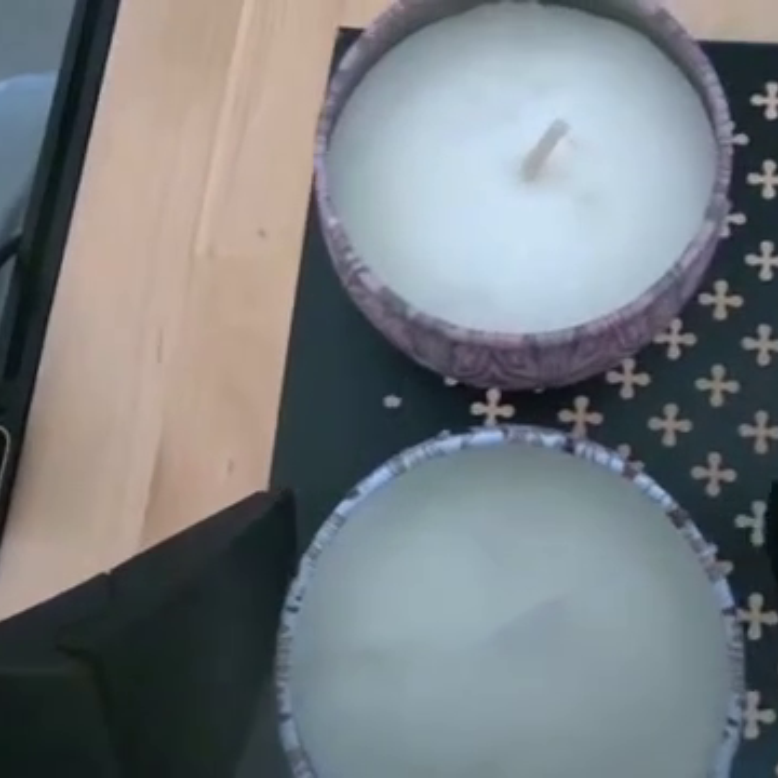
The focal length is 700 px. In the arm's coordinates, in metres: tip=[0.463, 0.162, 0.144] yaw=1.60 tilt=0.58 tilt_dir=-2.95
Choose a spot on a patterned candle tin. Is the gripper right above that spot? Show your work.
Patterned candle tin: pixel (528, 359)
Going straight down, the gripper lands at: (546, 530)
Offset right in the picture ≈ -0.001 m
Offset up in the picture ≈ 0.022 m
Picture right, in the arm's axes = (cos(yaw), sin(yaw)) = (cos(1.60), sin(1.60)) = (-0.029, 1.000)
Picture up, in the arm's axes = (-sin(yaw), cos(yaw)) = (-1.000, -0.029)
Move = offset right * picture right + offset up * picture up = -0.001 * (-0.029, 1.000) + 0.022 * (-1.000, -0.029) = (-0.022, -0.002) m
Goal = tip + move = (0.463, 0.162) + (-0.022, -0.002) = (0.441, 0.160) m
Length of the move = sqrt((-0.022)^2 + (-0.002)^2) = 0.022 m
Lined up (within 0.02 m)? 0.022 >= 0.02, so no
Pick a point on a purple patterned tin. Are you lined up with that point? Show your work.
Purple patterned tin: pixel (524, 141)
Going straight down, the gripper lands at: (546, 530)
Offset right in the picture ≈ -0.001 m
Offset up in the picture ≈ 0.054 m
Picture right, in the arm's axes = (cos(yaw), sin(yaw)) = (cos(1.60), sin(1.60)) = (-0.029, 1.000)
Picture up, in the arm's axes = (-sin(yaw), cos(yaw)) = (-1.000, -0.029)
Move = offset right * picture right + offset up * picture up = -0.001 * (-0.029, 1.000) + 0.054 * (-1.000, -0.029) = (-0.054, -0.003) m
Goal = tip + move = (0.463, 0.162) + (-0.054, -0.003) = (0.409, 0.159) m
Length of the move = sqrt((-0.054)^2 + (-0.003)^2) = 0.054 m
Lined up (within 0.02 m)? 0.054 >= 0.02, so no
